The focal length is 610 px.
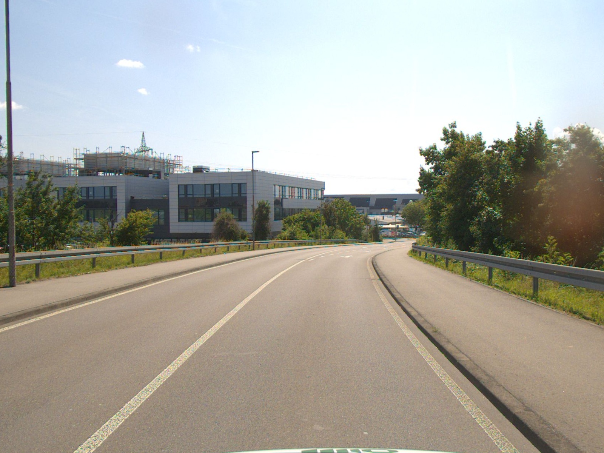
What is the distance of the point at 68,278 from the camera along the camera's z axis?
17.6 meters

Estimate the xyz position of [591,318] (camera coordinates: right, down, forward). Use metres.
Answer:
(4.49, 1.36, 9.34)

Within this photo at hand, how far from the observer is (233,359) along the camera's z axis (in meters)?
7.14

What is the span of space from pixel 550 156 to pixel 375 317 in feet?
53.1

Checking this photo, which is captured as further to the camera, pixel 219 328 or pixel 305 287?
pixel 305 287

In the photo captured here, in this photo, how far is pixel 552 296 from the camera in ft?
38.3

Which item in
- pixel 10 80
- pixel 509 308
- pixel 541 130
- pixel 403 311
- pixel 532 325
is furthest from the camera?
pixel 541 130

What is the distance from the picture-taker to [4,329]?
9.20m

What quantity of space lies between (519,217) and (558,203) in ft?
11.5

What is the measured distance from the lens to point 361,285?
17.5 metres

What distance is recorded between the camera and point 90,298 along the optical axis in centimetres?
1302

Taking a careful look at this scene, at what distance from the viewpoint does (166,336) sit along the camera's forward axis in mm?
8636

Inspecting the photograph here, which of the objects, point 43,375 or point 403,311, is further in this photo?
point 403,311

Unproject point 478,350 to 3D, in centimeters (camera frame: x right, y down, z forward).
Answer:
(212, 141, 729)

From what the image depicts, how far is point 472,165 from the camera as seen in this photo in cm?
3670

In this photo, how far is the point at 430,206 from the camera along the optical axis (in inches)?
2070

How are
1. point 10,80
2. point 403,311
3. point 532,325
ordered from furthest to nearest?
point 10,80 > point 403,311 > point 532,325

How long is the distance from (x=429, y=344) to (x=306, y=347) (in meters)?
1.68

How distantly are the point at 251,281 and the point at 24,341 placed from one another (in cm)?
1041

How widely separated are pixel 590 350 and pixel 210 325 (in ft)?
17.7

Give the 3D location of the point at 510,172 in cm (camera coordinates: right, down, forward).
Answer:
(853, -211, 2477)

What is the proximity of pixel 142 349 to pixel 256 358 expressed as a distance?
5.24 ft
